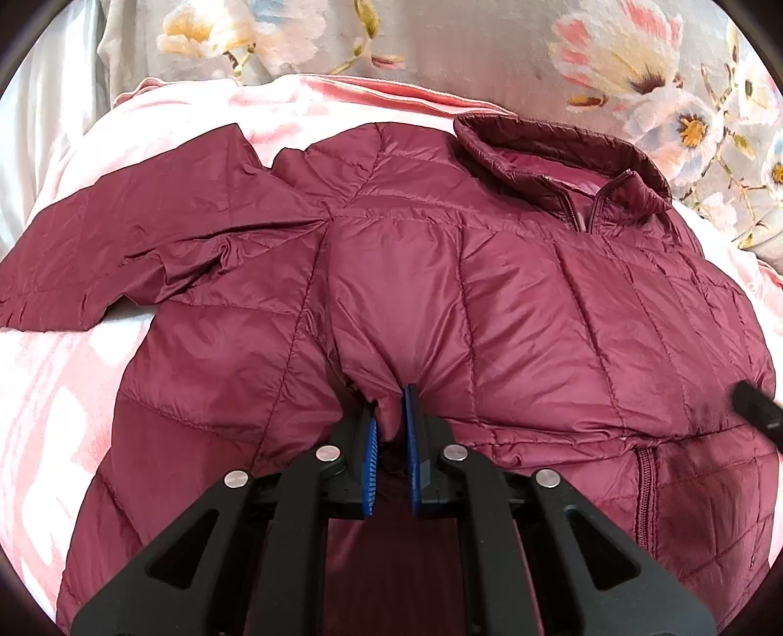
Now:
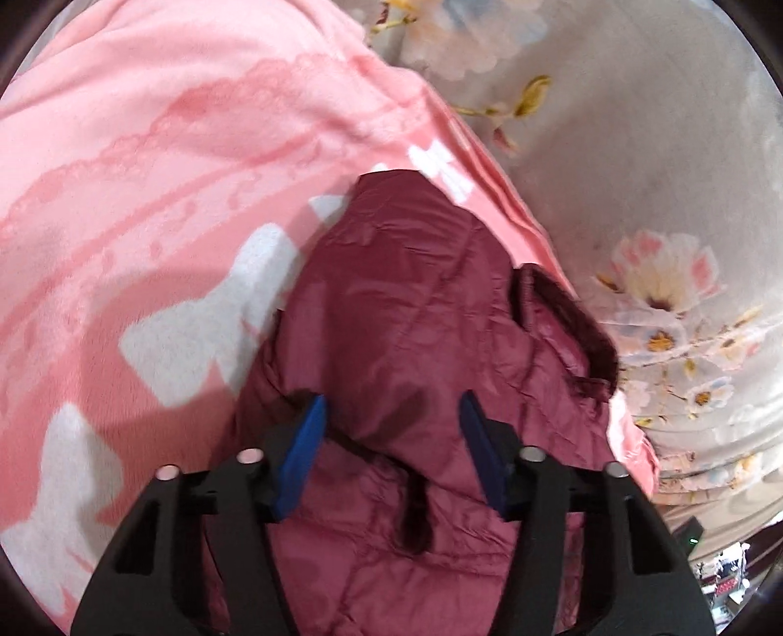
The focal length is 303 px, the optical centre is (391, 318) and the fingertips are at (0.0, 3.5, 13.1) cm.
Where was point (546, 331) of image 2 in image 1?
[538, 171]
